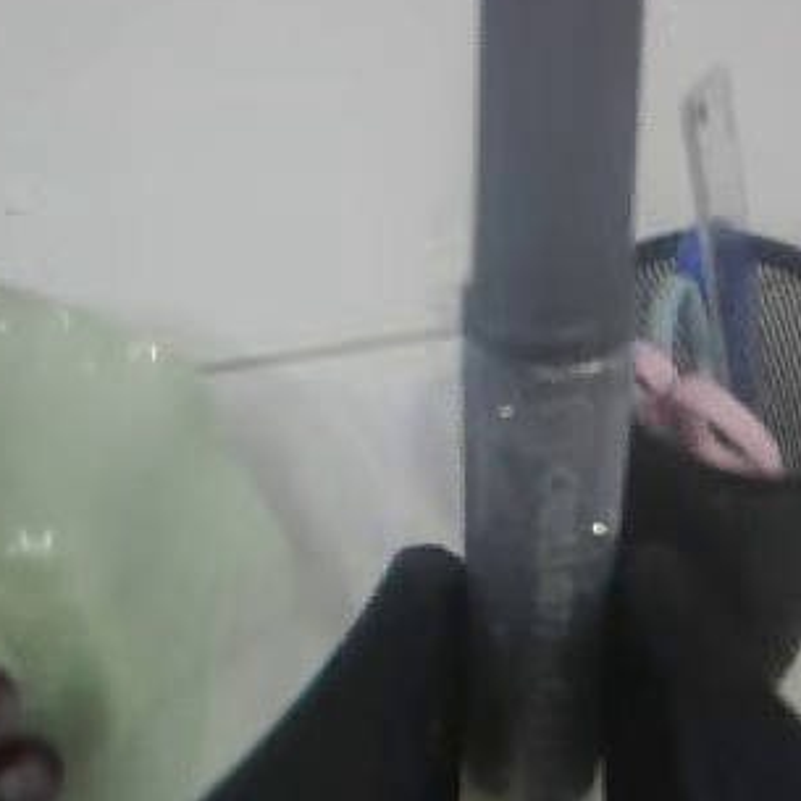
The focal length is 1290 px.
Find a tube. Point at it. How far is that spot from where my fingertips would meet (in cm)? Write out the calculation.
Where the fingertips would meet: at (535, 638), depth ≈ 12.0 cm
Tube: at (552, 290), depth ≈ 9.7 cm
Forward = object depth - fingertip depth = 9.7 - 12.0 = -2.3 cm
Right of the fingertips ≈ 0.1 cm
Down from the fingertips ≈ -3.2 cm
Total distance = √(forward² + right² + down²) = √((-2.3)² + 0.1² + (-3.2)²) = 3.9 cm
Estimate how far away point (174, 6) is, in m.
0.564
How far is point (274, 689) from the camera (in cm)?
34.0
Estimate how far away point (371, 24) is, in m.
0.569
